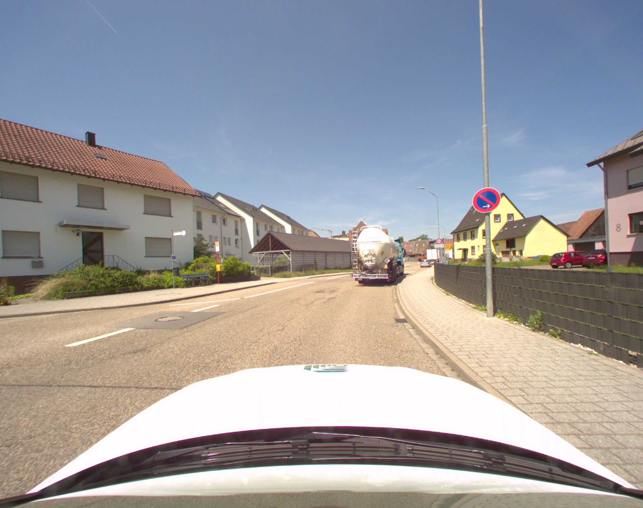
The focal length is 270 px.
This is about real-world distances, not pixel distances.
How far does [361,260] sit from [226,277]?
9.68m

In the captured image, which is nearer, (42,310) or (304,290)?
(42,310)

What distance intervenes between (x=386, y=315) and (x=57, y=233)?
56.4 feet

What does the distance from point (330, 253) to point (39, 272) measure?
27297 millimetres

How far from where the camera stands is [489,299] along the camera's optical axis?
850cm

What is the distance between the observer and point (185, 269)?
64.1 ft

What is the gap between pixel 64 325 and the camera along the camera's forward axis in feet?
22.5

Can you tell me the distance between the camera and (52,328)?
6.61m

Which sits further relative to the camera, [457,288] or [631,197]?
[631,197]

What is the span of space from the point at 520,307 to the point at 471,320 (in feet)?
3.31

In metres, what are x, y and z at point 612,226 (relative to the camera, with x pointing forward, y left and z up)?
(18.82, -20.22, 1.87)

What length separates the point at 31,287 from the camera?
13.3 metres

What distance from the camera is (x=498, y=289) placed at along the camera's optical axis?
6699mm

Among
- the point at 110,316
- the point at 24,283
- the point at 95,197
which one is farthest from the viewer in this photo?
the point at 95,197

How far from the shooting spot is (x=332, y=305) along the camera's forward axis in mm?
9789

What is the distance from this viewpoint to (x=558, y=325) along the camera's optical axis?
4641 millimetres

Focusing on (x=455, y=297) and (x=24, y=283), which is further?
(x=24, y=283)

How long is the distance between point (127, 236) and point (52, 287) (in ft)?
20.1

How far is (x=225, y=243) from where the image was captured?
123 feet

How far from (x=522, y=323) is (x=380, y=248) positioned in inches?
447

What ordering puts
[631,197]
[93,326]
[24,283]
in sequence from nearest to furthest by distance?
[93,326] → [24,283] → [631,197]

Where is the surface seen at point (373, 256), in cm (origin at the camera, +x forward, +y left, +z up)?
(1679, -325, -19)

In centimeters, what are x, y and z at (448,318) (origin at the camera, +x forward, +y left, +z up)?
(655, -310, -155)
